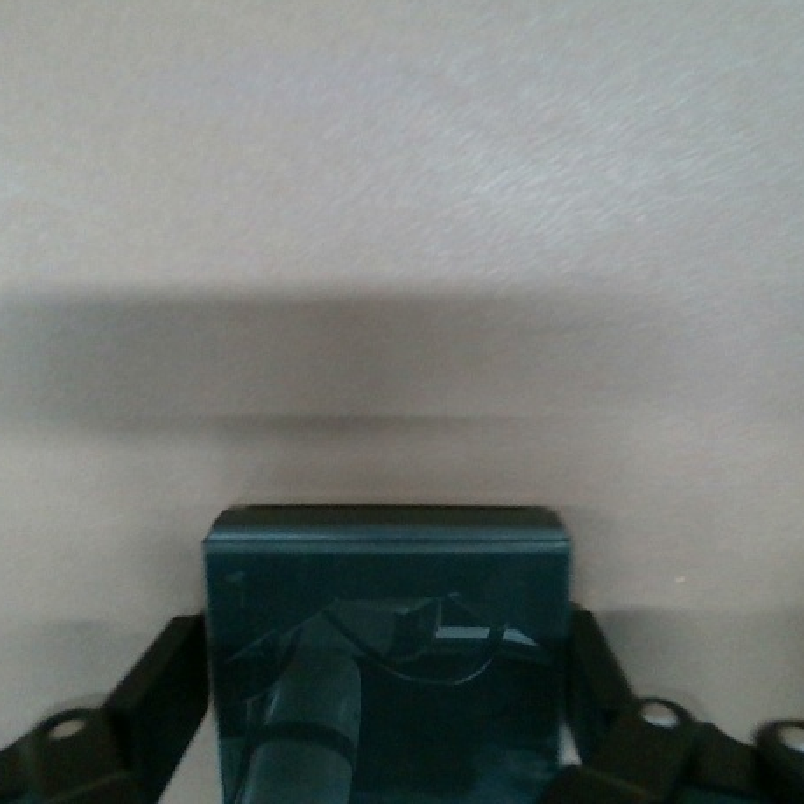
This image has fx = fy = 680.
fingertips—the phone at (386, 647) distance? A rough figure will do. 0.03 meters
